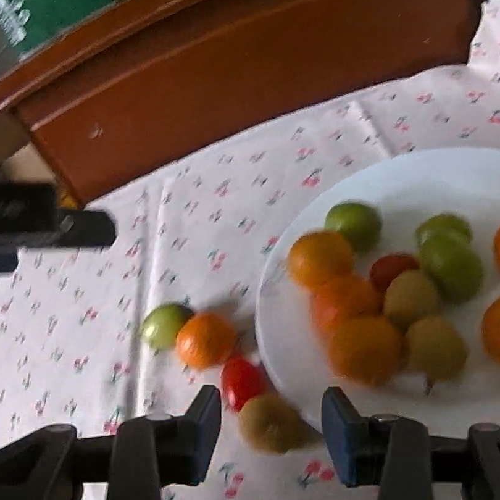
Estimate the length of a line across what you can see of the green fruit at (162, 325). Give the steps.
True size: about 3.0 cm
Edges: (150, 347), (176, 303)
Size in pixels = sqrt((176 - 150)^2 + (347 - 303)^2) = 51 px
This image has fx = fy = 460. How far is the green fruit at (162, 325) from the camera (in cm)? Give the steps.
Depth = focal length * true size / size in pixels = 460 * 3.0 / 51 = 27.1 cm
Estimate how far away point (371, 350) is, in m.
0.188
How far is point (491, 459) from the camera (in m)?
0.071
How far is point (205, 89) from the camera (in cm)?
37.6
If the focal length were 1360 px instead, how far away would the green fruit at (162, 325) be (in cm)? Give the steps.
Depth = focal length * true size / size in pixels = 1360 * 3.0 / 51 = 80.0 cm
